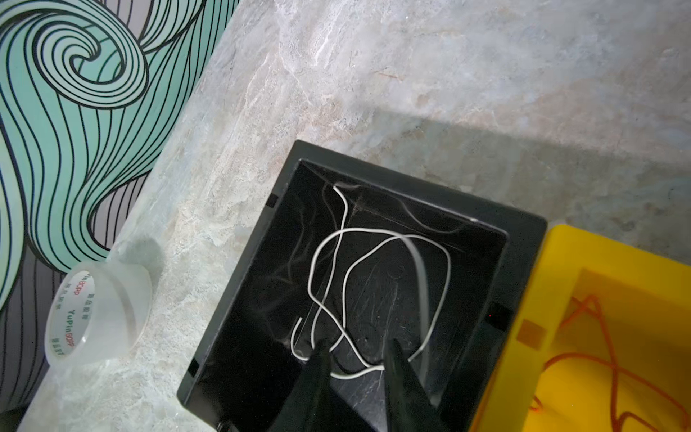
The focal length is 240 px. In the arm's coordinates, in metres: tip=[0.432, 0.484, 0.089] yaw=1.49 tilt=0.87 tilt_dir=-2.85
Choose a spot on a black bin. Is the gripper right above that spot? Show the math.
Black bin: at (243, 371)
Spot straight below the gripper: (397, 330)
Offset right in the picture ≈ -0.084 m
Offset up in the picture ≈ -0.020 m
Picture right, in the arm's axes = (cos(yaw), sin(yaw)) = (cos(1.49), sin(1.49)) = (0.081, 0.997)
Picture up, in the arm's axes = (-sin(yaw), cos(yaw)) = (-0.997, 0.081)
Move = offset right × picture right + offset up × picture up = -0.084 × (0.081, 0.997) + (-0.020) × (-0.997, 0.081) = (0.013, -0.085) m
Target = tip + move = (0.432, 0.484) + (0.013, -0.085) = (0.445, 0.399) m
Length of the move = √(0.013² + (-0.085)²) = 0.086 m
Lined up (within 0.02 m)? 0.086 ≥ 0.02, so no
